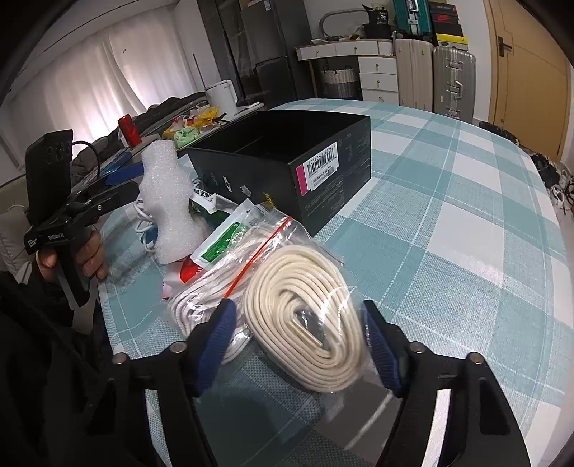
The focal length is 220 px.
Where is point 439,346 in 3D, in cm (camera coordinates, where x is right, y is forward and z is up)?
(8.9, 10.8, -6.1)

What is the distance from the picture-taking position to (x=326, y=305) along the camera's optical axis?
10.9 cm

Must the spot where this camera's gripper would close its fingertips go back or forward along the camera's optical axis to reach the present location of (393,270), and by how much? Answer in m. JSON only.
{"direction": "forward", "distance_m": 0.022}

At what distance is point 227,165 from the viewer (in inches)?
6.94

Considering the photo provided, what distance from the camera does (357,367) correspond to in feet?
0.319

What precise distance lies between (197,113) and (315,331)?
1.256m

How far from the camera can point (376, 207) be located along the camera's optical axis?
7.79 inches

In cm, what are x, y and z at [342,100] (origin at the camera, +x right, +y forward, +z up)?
(12.6, 50.8, 41.4)

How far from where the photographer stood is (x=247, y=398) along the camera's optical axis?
110 mm

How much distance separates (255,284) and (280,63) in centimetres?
251.3

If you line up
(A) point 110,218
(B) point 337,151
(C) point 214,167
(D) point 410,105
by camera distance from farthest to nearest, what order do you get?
(D) point 410,105 > (A) point 110,218 > (C) point 214,167 > (B) point 337,151

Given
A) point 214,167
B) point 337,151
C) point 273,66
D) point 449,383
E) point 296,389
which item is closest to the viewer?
point 449,383

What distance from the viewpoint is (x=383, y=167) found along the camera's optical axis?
242 millimetres

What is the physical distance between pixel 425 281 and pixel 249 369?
0.135 meters

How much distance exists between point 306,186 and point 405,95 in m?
1.907

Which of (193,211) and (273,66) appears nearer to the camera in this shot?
(193,211)

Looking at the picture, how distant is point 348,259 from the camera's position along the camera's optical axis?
16.6 cm

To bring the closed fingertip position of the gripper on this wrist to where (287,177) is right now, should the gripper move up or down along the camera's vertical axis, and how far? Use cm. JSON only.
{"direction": "up", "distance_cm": 8.3}

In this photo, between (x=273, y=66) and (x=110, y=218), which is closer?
(x=110, y=218)

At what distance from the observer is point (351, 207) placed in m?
0.204

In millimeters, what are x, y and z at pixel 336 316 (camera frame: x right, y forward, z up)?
(20, 107, -34)

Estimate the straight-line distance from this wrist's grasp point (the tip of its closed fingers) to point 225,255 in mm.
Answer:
59

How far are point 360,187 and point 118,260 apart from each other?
32.0cm

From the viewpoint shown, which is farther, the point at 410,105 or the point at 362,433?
the point at 410,105

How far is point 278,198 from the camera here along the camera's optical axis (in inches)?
6.37

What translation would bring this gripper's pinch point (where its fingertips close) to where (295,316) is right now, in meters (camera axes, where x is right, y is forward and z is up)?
(-0.002, -0.020, 0.002)

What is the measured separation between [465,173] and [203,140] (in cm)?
33.8
